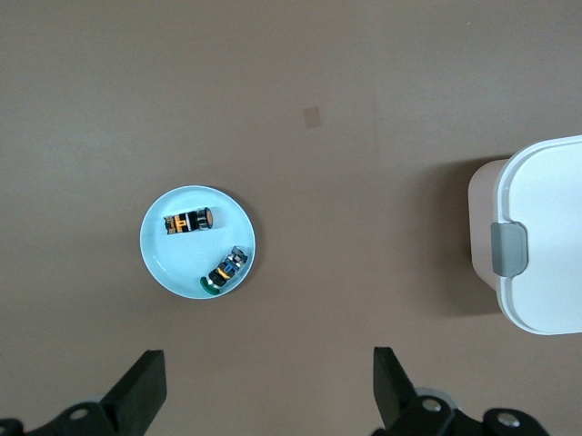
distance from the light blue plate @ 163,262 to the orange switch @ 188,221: 10 cm
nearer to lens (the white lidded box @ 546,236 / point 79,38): The white lidded box @ 546,236
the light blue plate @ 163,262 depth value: 58 cm
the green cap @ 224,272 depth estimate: 55 cm
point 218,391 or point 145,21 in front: Point 145,21
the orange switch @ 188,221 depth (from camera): 53 cm
